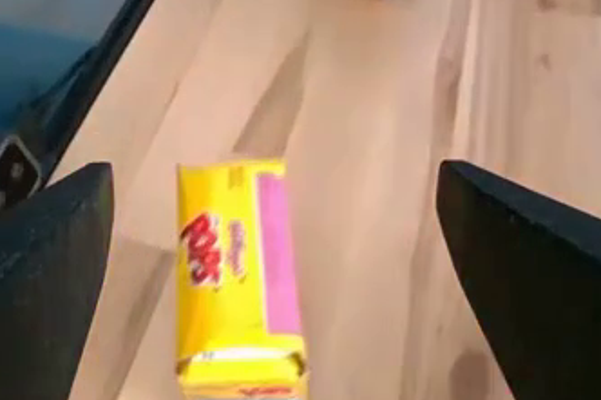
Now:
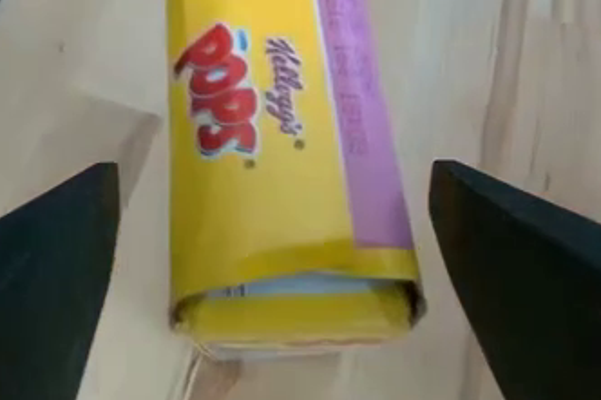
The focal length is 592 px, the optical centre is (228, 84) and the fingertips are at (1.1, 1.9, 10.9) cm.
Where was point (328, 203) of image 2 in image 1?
[255, 311]
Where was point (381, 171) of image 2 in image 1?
[287, 293]
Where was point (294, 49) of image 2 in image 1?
[243, 227]
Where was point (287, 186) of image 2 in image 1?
[235, 302]
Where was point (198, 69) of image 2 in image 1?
[192, 237]
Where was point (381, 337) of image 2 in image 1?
[287, 386]
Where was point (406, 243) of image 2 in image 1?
[298, 333]
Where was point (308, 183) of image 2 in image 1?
[245, 301]
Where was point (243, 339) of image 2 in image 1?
[213, 385]
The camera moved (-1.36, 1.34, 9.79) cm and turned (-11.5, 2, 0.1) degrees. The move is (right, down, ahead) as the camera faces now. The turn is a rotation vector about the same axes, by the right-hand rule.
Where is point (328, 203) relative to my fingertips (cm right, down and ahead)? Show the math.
In image 1: (255, 311)
Lens distortion: small
With the camera's turn undone = (255, 311) rotated by (11.5, -2, -0.1) degrees = (234, 183)
Parallax in x = 234 − 328 = -94 px
Pixels from centre = 234 − 228 = 6 px
Depth = (focal length × move right − pixels from centre × move ahead) ÷ parallax = (592 × (-1.36) − 6 × 9.79) ÷ (-94) = (-805.12 − 58.74) ÷ (-94) = -863.86 ÷ (-94) = 9.2 cm
Right of the camera = (x − centre x) × depth ÷ focal length = (328 − 228) × 9.2 ÷ 592 = 1.6 cm
Down from the camera = (y − centre y) × depth ÷ focal length = (203 − 84) × 9.2 ÷ 592 = 1.8 cm
From the fingertips = (right, down, depth) − fingertips = (1.6, 1.8, 9.2) − (1.1, 1.9, 10.9) = (0.5, -0.1, -1.7) cm
Is that point where the fingertips would close? yes
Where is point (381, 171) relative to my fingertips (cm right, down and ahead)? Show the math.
In image 1: (287, 293)
Lens distortion: small
With the camera's turn undone = (287, 293) rotated by (11.5, -2, -0.1) degrees = (264, 166)
Parallax in x = 264 − 381 = -117 px
Pixels from centre = 264 − 228 = 36 px
Depth = (focal length × move right − pixels from centre × move ahead) ÷ parallax = (592 × (-1.36) − 36 × 9.79) ÷ (-117) = (-805.12 − 352.44) ÷ (-117) = -1157.56 ÷ (-117) = 9.9 cm
Right of the camera = (x − centre x) × depth ÷ focal length = (381 − 228) × 9.9 ÷ 592 = 2.6 cm
Down from the camera = (y − centre y) × depth ÷ focal length = (171 − 84) × 9.9 ÷ 592 = 1.5 cm
From the fingertips = (right, down, depth) − fingertips = (2.6, 1.5, 9.9) − (1.1, 1.9, 10.9) = (1.5, -0.4, -1.0) cm
Is that point where the fingertips would close? yes
